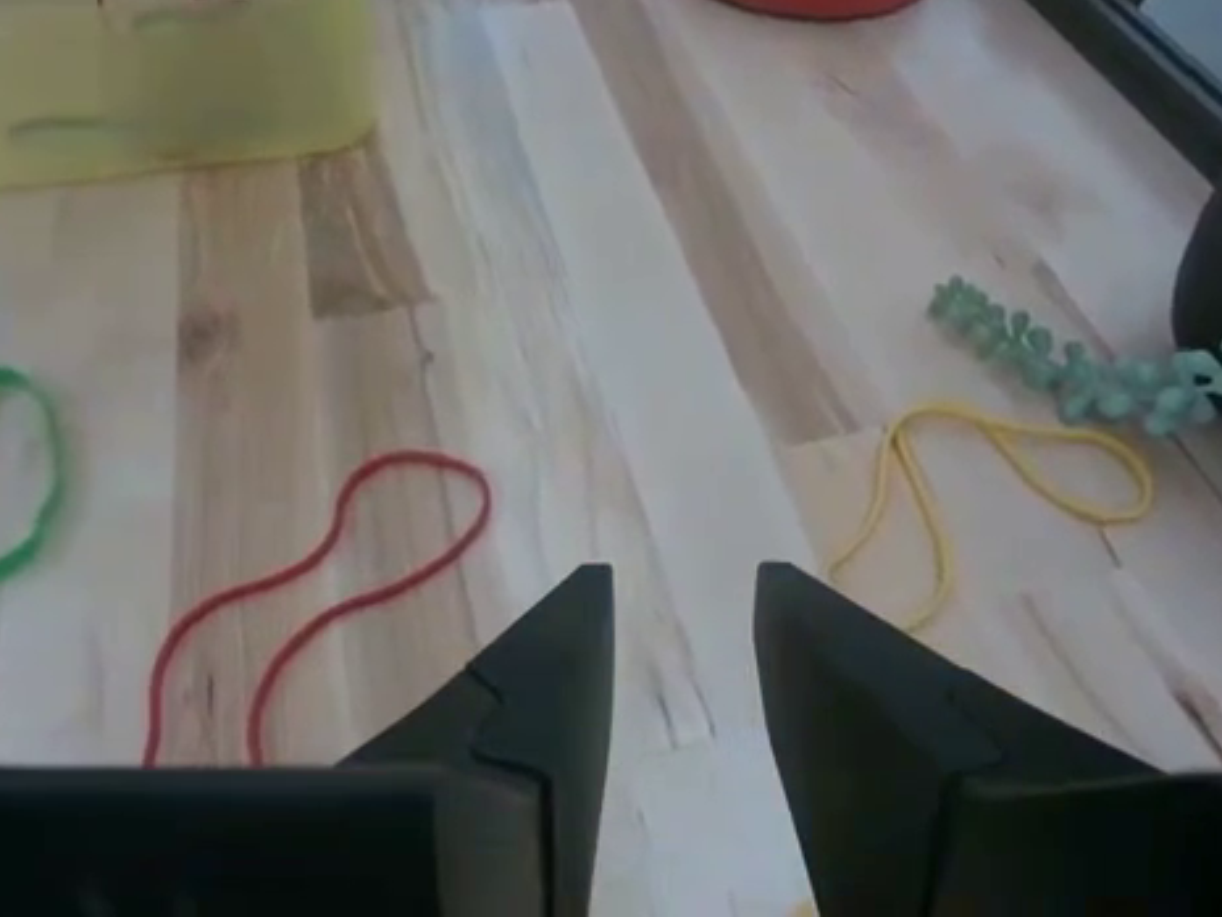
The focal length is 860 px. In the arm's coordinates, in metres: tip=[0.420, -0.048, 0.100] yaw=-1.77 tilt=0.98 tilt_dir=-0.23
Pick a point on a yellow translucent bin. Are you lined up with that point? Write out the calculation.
Yellow translucent bin: pixel (9, 85)
Going straight down, the gripper lands at: (625, 808)
Error right in the picture ≈ -0.206 m
Error up in the picture ≈ 0.210 m
Picture right, in the arm's axes = (cos(yaw), sin(yaw)) = (cos(-1.77), sin(-1.77)) = (-0.198, -0.980)
Picture up, in the arm's axes = (-sin(yaw), cos(yaw)) = (0.980, -0.198)
Move = error right × picture right + error up × picture up = -0.206 × (-0.198, -0.980) + 0.210 × (0.980, -0.198) = (0.247, 0.160) m
Target = tip + move = (0.420, -0.048) + (0.247, 0.160) = (0.667, 0.112) m
Distance to move = √(0.247² + 0.160²) = 0.294 m
Lined up (within 0.02 m)? 0.294 ≥ 0.02, so no
